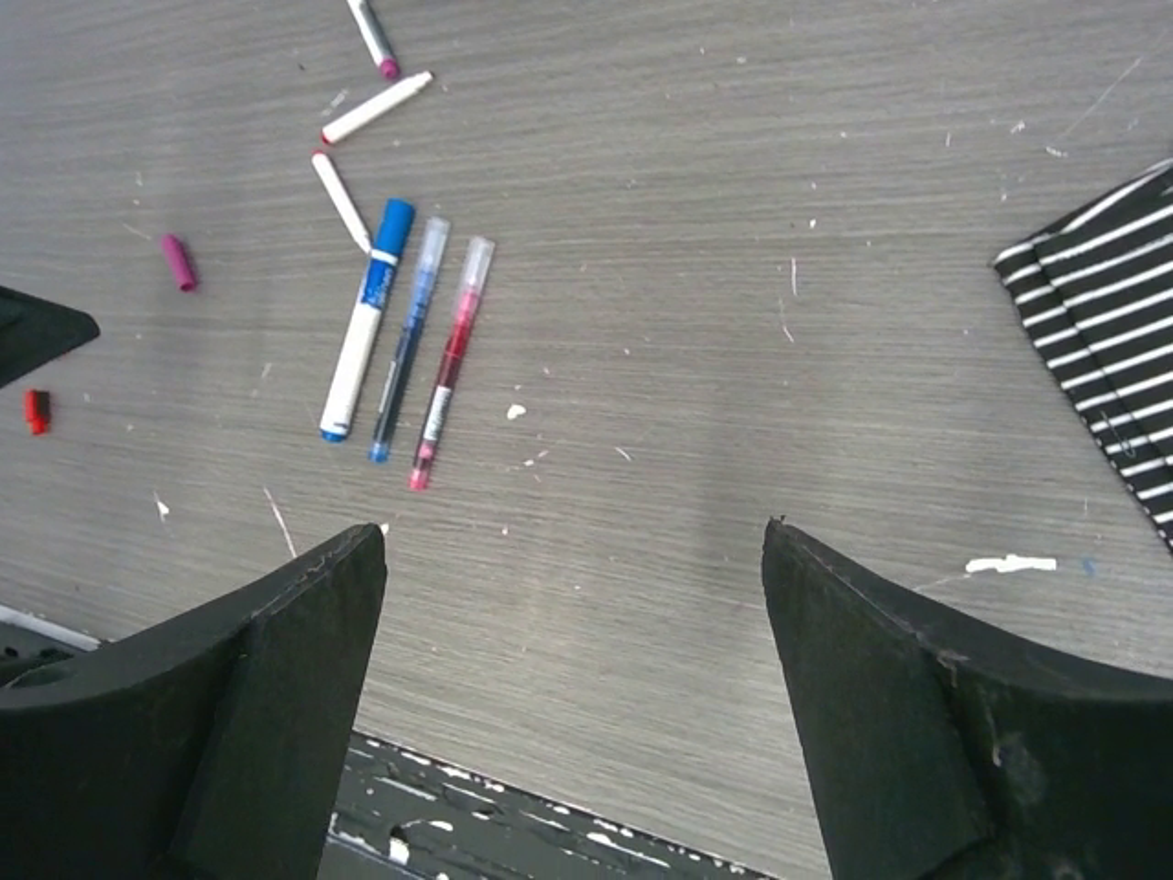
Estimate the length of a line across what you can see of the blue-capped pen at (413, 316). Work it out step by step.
True size ≈ 14.1 cm
Edge pixels: (376, 462), (439, 219)
Apparent size = √((439 − 376)² + (462 − 219)²) = 251 px
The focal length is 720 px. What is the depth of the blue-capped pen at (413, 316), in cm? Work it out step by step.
Distance from the camera = focal length × true size / apparent size = 720 × 14.1 / 251 = 40.4 cm
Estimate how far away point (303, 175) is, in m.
0.454
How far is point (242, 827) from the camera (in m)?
0.088
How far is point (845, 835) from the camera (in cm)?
10.3
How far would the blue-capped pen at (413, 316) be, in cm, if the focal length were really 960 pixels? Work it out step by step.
Distance from the camera = focal length × true size / apparent size = 960 × 14.1 / 251 = 53.9 cm
